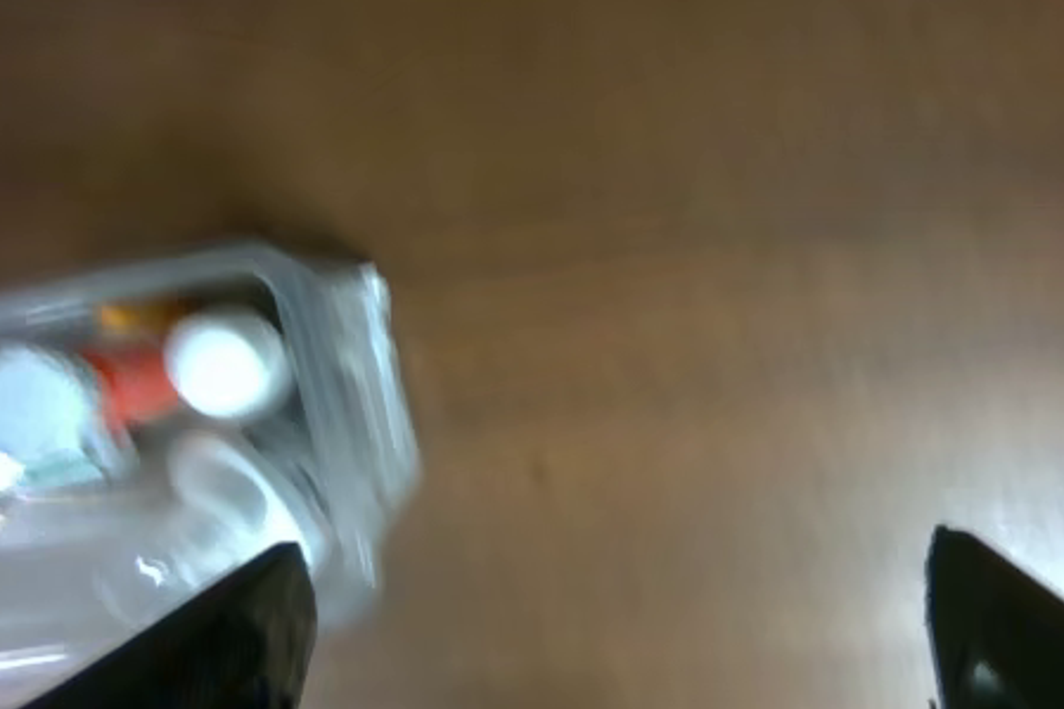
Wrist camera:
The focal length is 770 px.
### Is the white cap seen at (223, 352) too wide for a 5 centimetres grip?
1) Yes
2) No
2) No

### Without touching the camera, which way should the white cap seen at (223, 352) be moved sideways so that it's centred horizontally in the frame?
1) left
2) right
2) right

